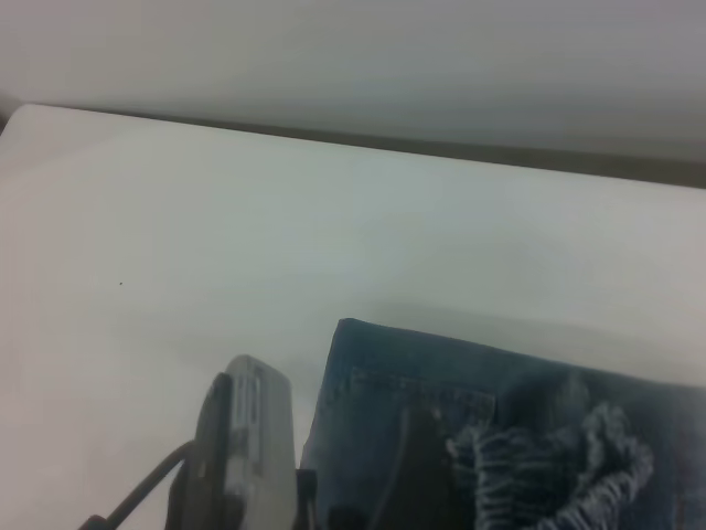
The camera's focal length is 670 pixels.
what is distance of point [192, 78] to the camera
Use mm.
I'd estimate 660 mm.

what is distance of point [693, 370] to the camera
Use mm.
I'd estimate 388 mm.

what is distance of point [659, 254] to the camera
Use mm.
I'd estimate 418 mm.

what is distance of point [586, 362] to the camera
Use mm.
I'd estimate 416 mm.

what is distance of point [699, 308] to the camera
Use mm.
I'd estimate 396 mm.

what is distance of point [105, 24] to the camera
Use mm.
I'd estimate 607 mm.

